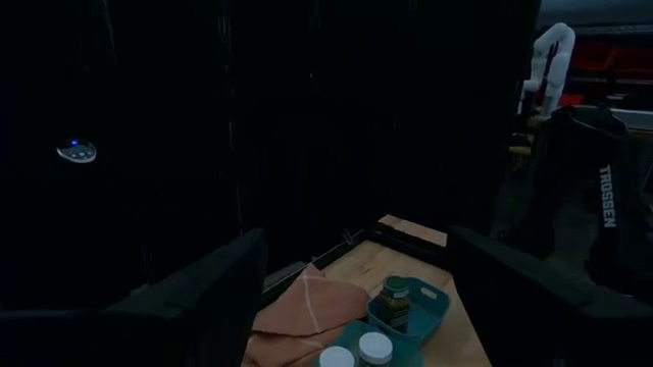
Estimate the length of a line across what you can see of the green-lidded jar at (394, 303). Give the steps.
Physical span ≈ 4.7 cm
Opposite edges: (382, 303), (409, 305)
Apparent span = √((409 − 382)² + (305 − 303)²) = 27 px
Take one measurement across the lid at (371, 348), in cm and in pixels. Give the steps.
Physical span ≈ 4.4 cm
Opposite edges: (359, 348), (392, 348)
Apparent span = 392 − 359 = 33 px
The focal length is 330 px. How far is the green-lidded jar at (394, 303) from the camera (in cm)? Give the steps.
Depth = focal length × physical span ÷ apparent span = 330 × 4.7 ÷ 27 = 57.4 cm
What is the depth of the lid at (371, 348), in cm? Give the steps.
Depth = focal length × physical span ÷ apparent span = 330 × 4.4 ÷ 33 = 44.0 cm
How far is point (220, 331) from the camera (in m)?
0.07
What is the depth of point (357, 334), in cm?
52.3
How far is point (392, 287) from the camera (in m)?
0.57
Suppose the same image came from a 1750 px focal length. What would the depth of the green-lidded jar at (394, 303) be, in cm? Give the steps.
Depth = focal length × physical span ÷ apparent span = 1750 × 4.7 ÷ 27 = 304.6 cm
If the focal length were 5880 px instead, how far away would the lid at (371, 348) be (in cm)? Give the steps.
Depth = focal length × physical span ÷ apparent span = 5880 × 4.4 ÷ 33 = 784.0 cm
